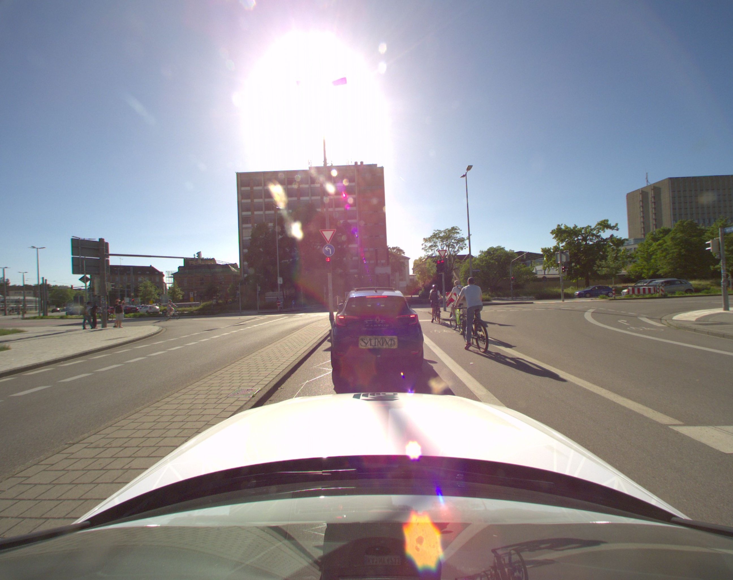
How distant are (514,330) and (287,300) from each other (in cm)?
5231

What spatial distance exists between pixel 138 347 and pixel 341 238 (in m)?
47.2

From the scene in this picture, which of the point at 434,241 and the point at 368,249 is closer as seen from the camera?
the point at 434,241

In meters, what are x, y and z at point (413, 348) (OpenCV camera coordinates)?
(0.76, 1.08, 5.01)

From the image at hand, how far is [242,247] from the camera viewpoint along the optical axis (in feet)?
261

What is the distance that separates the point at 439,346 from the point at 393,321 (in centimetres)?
291

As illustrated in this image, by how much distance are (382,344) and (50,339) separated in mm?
17698

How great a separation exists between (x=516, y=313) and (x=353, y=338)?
1313 cm

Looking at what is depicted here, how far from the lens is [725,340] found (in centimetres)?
724

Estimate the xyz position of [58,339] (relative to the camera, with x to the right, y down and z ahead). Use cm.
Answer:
(-1518, 243, 1328)

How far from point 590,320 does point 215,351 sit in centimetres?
1426

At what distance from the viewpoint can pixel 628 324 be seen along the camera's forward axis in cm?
1027

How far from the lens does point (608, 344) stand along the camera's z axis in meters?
7.15

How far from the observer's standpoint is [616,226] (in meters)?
43.2

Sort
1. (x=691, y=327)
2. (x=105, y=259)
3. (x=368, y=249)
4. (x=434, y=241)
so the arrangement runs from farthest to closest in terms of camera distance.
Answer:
(x=368, y=249), (x=434, y=241), (x=105, y=259), (x=691, y=327)

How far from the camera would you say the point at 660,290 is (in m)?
25.4

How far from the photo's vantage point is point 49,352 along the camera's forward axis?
9.10m

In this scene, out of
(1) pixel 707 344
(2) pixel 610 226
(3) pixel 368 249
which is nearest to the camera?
(1) pixel 707 344

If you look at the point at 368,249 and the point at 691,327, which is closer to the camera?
the point at 691,327

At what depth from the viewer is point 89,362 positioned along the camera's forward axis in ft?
23.7

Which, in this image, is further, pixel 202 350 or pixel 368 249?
pixel 368 249

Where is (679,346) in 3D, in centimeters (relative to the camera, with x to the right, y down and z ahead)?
(752, 140, 671)

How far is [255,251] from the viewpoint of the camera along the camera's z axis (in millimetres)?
50233
